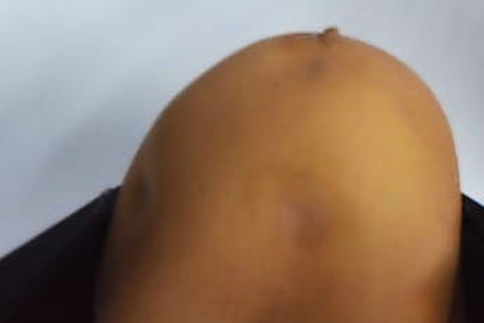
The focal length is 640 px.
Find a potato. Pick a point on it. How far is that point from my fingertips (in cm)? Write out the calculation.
Where the fingertips would meet: at (279, 209), depth ~ 13.3 cm
Potato: at (280, 263), depth ~ 8.9 cm
Ahead = object depth - fingertip depth = 8.9 - 13.3 = -4.4 cm
Right of the fingertips ~ 0.0 cm
Down from the fingertips ~ -0.2 cm
Straight-line distance = sqrt(ahead**2 + right**2 + down**2) = sqrt((-4.4)**2 + 0.0**2 + (-0.2)**2) = 4.4 cm
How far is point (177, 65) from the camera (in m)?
0.281
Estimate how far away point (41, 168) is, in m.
0.272
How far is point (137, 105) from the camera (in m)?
0.278
